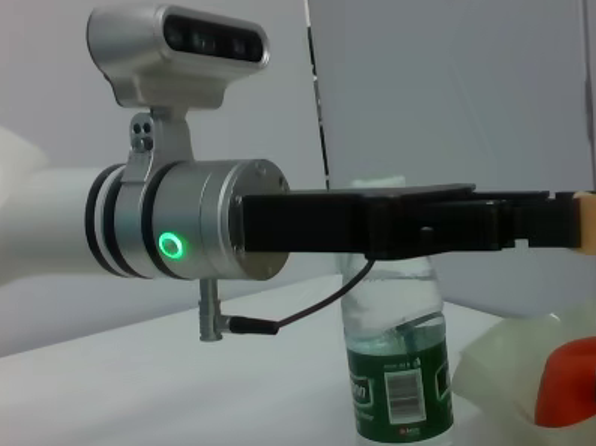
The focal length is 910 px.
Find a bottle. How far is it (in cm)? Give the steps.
Pixel: (394, 320)
Edges: (351, 379), (448, 367)
Apparent span = √((448 - 351)² + (379 - 367)²) = 98 px
Real span ≈ 5.6 cm
Depth = focal length × real span / apparent span = 910 × 5.6 / 98 = 52.0 cm
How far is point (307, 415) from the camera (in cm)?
65.9
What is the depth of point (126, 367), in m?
0.815
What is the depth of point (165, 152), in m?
0.453
